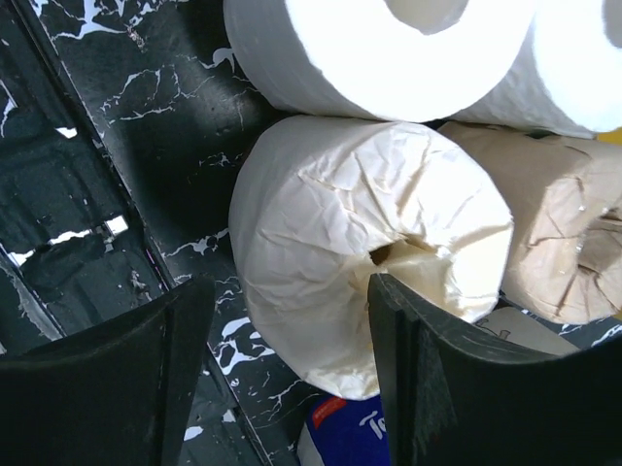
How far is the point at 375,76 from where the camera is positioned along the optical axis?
5.22 inches

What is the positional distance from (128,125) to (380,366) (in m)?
0.172

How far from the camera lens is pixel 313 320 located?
13.8 cm

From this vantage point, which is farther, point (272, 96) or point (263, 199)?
point (272, 96)

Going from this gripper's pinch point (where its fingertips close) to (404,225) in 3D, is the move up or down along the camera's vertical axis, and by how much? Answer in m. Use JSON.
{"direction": "up", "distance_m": 0.021}

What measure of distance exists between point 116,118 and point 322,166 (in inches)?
5.10

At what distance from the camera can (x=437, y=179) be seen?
13.7cm

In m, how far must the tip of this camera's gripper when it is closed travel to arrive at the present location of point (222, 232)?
0.100

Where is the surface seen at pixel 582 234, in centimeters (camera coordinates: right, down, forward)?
(13.2, -0.1, 18.4)

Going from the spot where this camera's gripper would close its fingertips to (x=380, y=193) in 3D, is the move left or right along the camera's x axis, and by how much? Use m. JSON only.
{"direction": "right", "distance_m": 0.031}

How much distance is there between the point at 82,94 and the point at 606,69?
0.247 m

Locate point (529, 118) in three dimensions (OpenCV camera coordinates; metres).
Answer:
(0.109, -0.059, 0.190)

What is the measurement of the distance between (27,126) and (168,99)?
6.8 cm

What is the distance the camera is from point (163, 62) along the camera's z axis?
0.195 m

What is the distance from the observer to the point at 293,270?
0.429 feet

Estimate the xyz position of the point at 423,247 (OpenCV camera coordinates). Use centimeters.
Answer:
(4.2, 0.4, 14.3)

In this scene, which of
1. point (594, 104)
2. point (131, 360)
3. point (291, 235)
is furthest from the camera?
point (594, 104)

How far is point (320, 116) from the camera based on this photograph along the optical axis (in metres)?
0.174

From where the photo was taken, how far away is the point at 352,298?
13.8 centimetres

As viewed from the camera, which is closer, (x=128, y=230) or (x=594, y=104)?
(x=594, y=104)

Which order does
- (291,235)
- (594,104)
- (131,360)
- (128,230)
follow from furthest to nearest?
(128,230) → (594,104) → (291,235) → (131,360)

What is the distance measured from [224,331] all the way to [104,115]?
150mm

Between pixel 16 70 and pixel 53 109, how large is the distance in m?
0.021

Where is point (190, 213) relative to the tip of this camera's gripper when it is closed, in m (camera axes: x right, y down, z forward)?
(-0.063, -0.031, 0.076)

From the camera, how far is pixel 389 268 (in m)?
0.145

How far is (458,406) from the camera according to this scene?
0.216 feet

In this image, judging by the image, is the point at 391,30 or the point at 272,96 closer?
the point at 391,30
